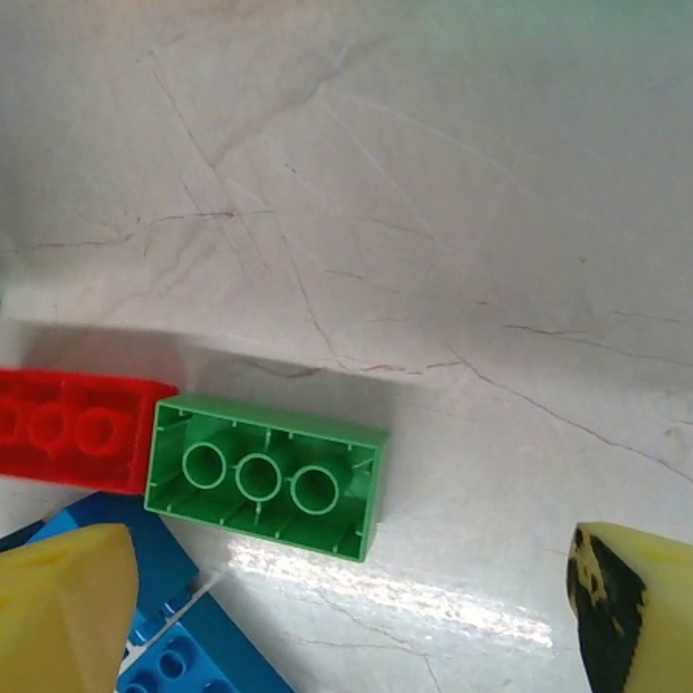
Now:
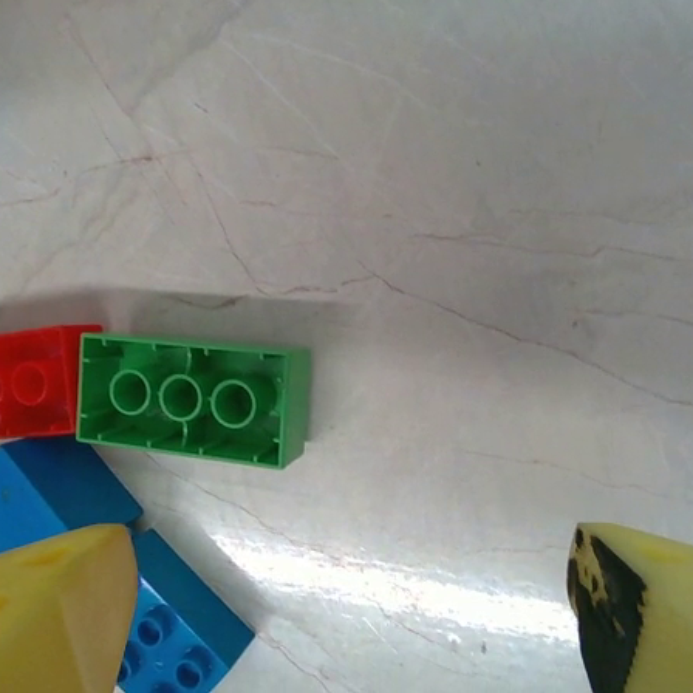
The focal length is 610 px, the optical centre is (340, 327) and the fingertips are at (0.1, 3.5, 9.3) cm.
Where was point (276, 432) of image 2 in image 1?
[359, 525]
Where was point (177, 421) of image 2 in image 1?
[252, 500]
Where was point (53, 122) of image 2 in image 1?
[128, 165]
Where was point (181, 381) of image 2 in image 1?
[260, 460]
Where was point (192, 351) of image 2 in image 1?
[273, 431]
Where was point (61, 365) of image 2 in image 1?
[131, 420]
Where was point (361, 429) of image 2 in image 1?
[436, 514]
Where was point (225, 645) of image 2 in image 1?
out of view
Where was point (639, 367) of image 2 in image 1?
out of view
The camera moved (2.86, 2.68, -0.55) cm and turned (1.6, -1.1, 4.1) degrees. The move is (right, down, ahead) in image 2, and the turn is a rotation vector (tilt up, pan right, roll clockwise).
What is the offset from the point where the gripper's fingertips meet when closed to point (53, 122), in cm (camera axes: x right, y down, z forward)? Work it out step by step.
Same point in image 1: (128, 165)
Lens distortion: small
With the camera's turn undone = (128, 165) rotated by (-1.6, 1.1, -4.1) degrees = (132, 199)
Parallax in x = 132 − 53 = 79 px
Pixels from centre = 132 − 340 = -208 px
Depth = (focal length × move right − pixels from centre × move ahead) ÷ parallax = (610 × 2.86 − (-208) × (-0.55)) ÷ 79 = (1744.6 − 114.4) ÷ 79 = 1630.2 ÷ 79 = 20.6 cm
Right of the camera = (x − centre x) × depth ÷ focal length = (53 − 340) × 20.6 ÷ 610 = -9.7 cm
Down from the camera = (y − centre y) × depth ÷ focal length = (122 − 327) × 20.6 ÷ 610 = -6.9 cm
Offset = (right, down, depth) − fingertips = (-9.7, -6.9, 20.6) − (0.1, 3.5, 9.3) = (-9.8, -10.4, 11.3) cm
If I closed now, would that point be between the fingertips? no
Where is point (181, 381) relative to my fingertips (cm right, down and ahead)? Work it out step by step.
Same point in image 1: (260, 460)
Lens distortion: small
With the camera's turn undone = (260, 460) rotated by (-1.6, 1.1, -4.1) degrees = (282, 483)
Parallax in y = 483 − 381 = 102 px
Pixels from centre = 483 − 327 = 156 px
Depth = (focal length × move down − pixels from centre × move ahead) ÷ parallax = (610 × 2.68 − 156 × (-0.55)) ÷ 102 = (1634.8 − (-85.8)) ÷ 102 = 1720.6 ÷ 102 = 16.9 cm
Right of the camera = (x − centre x) × depth ÷ focal length = (181 − 340) × 16.9 ÷ 610 = -4.4 cm
Down from the camera = (y − centre y) × depth ÷ focal length = (381 − 327) × 16.9 ÷ 610 = 1.5 cm
Offset = (right, down, depth) − fingertips = (-4.4, 1.5, 16.9) − (0.1, 3.5, 9.3) = (-4.5, -2.0, 7.6) cm
If I closed now, would that point be between the fingertips? no
